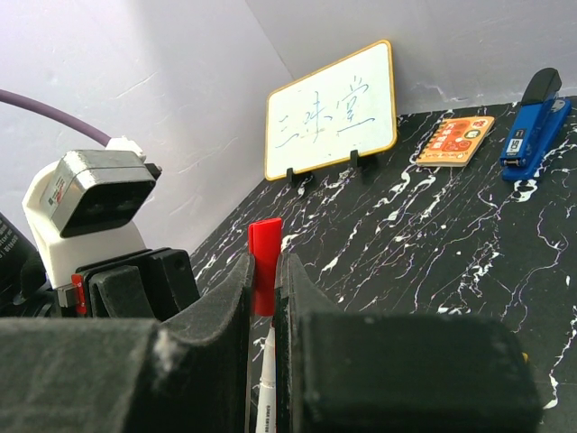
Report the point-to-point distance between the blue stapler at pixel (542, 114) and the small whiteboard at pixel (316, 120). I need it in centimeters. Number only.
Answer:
38
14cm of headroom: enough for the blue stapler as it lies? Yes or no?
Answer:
yes
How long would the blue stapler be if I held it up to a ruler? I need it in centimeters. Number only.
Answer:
15
